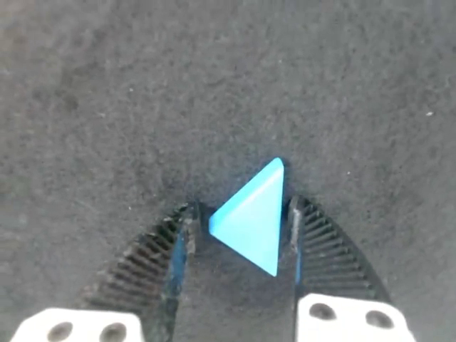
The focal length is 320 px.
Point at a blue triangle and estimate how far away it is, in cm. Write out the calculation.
Pixel: (251, 217)
Edge pixels: (215, 212), (280, 217)
Size in pixels = √((280 - 215)² + (217 - 212)²) = 65 px
Actual size ≈ 2.4 cm
Depth = focal length × actual size / size in pixels = 320 × 2.4 / 65 = 11.8 cm
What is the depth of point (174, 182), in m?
0.114
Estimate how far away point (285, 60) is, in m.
0.100
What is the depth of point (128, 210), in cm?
11.8
